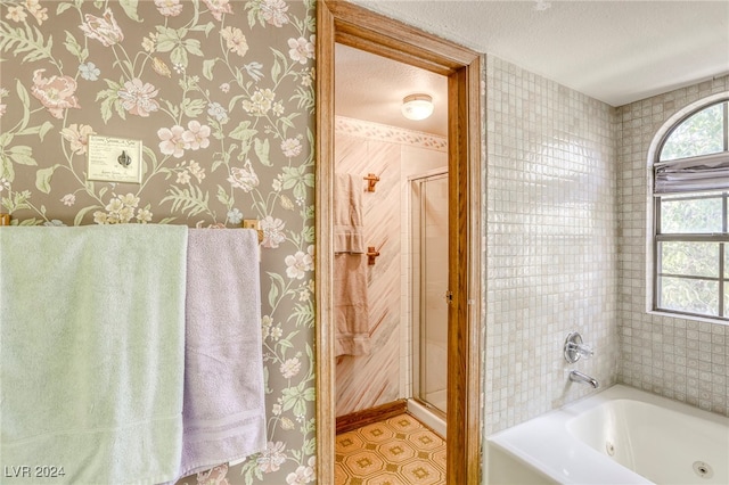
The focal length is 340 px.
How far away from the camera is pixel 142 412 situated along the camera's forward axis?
78 cm

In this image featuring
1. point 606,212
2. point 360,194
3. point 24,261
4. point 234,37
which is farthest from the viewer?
point 360,194

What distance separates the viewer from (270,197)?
1025mm

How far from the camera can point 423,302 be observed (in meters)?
2.76

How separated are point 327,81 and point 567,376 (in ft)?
6.05

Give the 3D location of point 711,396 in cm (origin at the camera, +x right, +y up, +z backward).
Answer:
(178, -79, -173)

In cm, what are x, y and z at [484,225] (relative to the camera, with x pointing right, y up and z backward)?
(52, 7, -147)

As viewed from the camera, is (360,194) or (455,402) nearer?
(455,402)

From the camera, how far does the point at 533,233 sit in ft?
5.34

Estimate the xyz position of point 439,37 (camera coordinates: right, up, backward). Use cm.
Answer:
(29, 81, -133)

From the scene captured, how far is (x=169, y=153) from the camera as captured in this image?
896mm

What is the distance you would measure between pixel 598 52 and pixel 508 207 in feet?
2.51

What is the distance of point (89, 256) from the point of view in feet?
2.46

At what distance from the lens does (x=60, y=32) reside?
792mm

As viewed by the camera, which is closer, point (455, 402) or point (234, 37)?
point (234, 37)

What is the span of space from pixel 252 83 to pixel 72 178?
521mm

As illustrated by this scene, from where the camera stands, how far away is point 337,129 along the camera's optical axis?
2486 millimetres

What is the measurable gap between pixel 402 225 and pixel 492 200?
1.32 metres

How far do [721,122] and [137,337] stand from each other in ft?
9.00

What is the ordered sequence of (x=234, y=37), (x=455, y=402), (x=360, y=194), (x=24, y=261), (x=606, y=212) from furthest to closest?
(x=360, y=194)
(x=606, y=212)
(x=455, y=402)
(x=234, y=37)
(x=24, y=261)

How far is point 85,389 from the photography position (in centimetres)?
74

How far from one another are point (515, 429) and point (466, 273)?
780 millimetres

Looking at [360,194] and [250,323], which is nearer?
[250,323]
